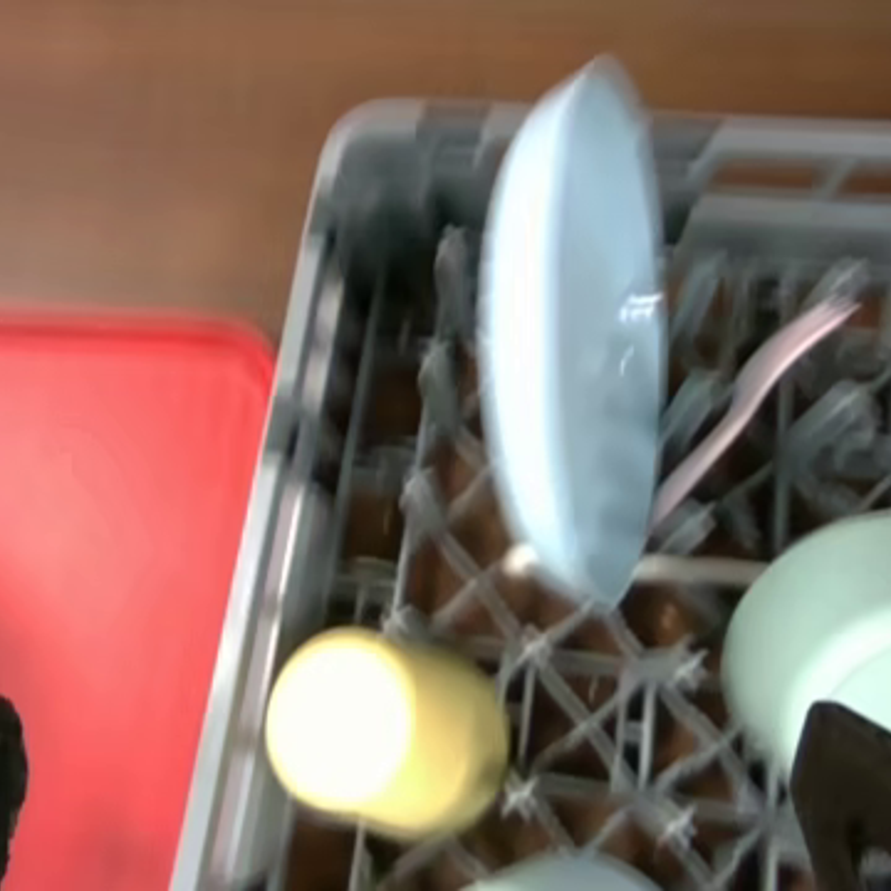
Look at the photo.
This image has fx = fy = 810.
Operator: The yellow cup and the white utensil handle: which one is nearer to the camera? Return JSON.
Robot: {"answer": "yellow cup"}
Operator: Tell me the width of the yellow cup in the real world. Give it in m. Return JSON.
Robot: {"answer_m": 0.065}
